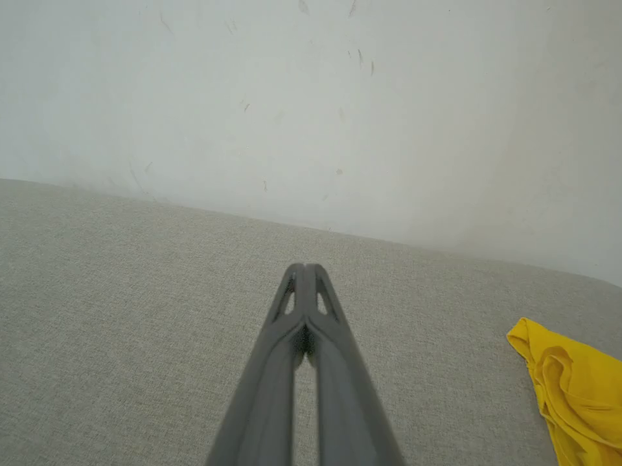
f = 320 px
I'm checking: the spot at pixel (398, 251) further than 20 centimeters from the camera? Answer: Yep
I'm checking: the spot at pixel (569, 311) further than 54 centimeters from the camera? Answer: Nope
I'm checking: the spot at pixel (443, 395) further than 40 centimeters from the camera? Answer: Nope
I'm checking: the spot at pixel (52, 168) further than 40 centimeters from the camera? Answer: Yep
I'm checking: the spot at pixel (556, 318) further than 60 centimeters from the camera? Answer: Nope
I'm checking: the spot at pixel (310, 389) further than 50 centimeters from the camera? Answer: Nope
